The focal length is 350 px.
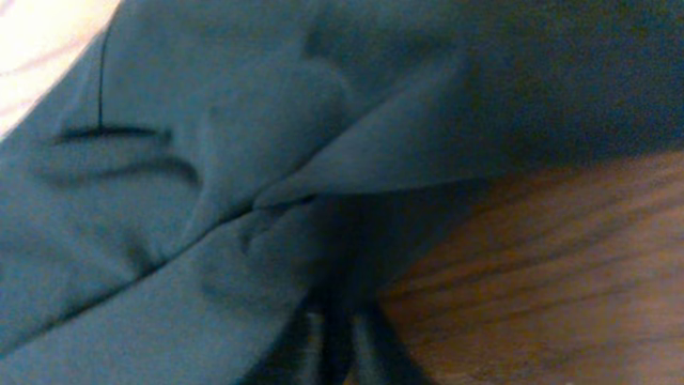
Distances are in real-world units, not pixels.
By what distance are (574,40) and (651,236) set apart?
0.050 m

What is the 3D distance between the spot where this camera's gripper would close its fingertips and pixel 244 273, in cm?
3.4

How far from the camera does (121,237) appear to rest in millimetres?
131

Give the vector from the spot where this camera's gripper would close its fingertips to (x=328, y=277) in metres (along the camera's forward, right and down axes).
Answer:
(0.004, -0.003, -0.010)

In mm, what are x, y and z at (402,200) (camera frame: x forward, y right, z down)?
(97, 18, 3)

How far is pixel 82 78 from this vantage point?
0.149m

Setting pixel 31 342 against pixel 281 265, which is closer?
pixel 281 265

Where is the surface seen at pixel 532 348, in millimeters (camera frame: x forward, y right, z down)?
(84, 47, 38)

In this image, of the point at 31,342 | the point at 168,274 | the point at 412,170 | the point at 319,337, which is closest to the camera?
the point at 319,337

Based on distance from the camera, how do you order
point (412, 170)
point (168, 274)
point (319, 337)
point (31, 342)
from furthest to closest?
point (31, 342) > point (168, 274) > point (412, 170) > point (319, 337)

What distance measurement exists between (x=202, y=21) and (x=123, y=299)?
106mm

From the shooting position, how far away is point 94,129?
0.146 m

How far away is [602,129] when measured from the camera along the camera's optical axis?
0.270ft

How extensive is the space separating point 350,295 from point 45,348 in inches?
5.14

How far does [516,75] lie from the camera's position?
0.088m

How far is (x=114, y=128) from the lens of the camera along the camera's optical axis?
142 millimetres

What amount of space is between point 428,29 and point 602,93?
0.151 ft

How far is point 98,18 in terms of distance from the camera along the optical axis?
15.7 cm

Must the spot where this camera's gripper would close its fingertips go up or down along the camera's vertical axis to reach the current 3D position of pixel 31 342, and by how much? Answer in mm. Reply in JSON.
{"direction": "down", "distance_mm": 27}

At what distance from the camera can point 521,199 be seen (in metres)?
0.089

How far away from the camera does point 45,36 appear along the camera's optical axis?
17.0cm

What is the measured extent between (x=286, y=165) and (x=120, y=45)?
0.094 meters

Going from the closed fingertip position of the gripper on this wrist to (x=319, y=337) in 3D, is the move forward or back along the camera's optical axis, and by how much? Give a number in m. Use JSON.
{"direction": "back", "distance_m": 0.023}

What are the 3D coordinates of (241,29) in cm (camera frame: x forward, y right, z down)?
(12.3, -3.5, -5.8)

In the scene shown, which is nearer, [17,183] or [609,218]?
[609,218]

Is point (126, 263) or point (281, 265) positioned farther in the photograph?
point (126, 263)

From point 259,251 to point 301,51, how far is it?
6.6 centimetres
